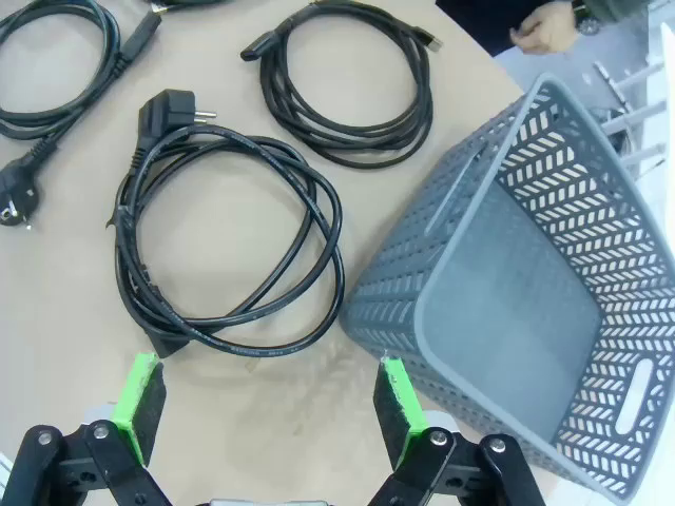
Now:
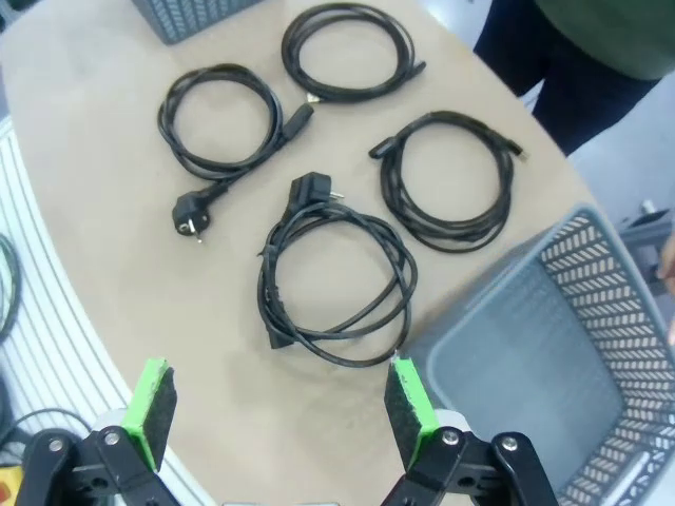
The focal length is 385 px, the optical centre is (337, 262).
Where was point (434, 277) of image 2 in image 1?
[358, 204]
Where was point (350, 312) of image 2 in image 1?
[257, 276]
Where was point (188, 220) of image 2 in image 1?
[8, 202]
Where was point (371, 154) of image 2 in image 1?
[244, 55]
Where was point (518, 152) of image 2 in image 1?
[428, 40]
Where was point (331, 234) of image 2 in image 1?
[207, 171]
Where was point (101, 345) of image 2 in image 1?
out of view
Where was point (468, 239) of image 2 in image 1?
[392, 147]
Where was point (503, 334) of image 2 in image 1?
[461, 260]
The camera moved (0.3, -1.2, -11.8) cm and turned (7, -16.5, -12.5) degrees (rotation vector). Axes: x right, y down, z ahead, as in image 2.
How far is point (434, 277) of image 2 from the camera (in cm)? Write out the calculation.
Match in image 1: (358, 204)
Lens distortion: small
With the camera's turn undone = (358, 204) rotated by (-7, 16.5, 12.5) degrees = (480, 268)
Disparity in x = 480 − 434 = 46 px
Pixels from centre = 480 − 337 = 143 px
Depth = (focal length × move right − pixels from centre × move ahead) ÷ disparity = (385 × 0.3 − 143 × (-11.8)) ÷ 46 = (115.5 − (-1687.4)) ÷ 46 = 1802.9 ÷ 46 = 39.2 cm
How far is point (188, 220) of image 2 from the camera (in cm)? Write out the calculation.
Match in image 1: (8, 202)
Lens distortion: too large to triangulate
Depth ≈ 35.9 cm
